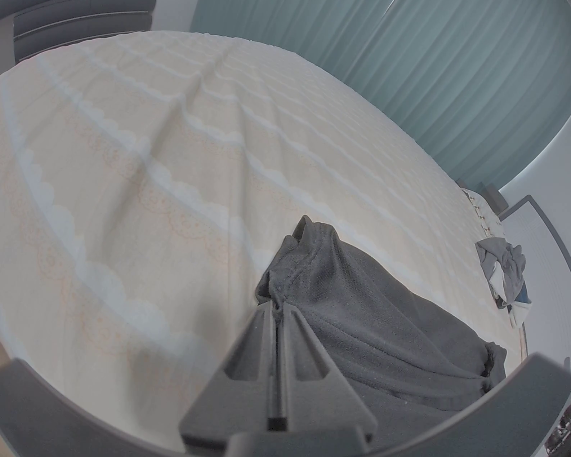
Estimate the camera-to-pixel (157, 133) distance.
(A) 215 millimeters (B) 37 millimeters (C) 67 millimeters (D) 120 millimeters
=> D
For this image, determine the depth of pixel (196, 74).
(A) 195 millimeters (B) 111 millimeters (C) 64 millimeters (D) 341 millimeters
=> A
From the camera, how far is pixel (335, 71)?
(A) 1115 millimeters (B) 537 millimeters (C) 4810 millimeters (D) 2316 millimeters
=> A
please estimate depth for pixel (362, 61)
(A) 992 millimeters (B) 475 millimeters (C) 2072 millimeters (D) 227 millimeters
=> A
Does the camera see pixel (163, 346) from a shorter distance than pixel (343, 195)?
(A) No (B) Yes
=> B
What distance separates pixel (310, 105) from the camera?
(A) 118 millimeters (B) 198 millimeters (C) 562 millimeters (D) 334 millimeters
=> D
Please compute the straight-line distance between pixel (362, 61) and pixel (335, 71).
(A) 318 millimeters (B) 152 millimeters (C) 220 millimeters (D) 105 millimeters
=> C
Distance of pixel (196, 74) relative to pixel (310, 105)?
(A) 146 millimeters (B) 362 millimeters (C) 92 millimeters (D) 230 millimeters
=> D
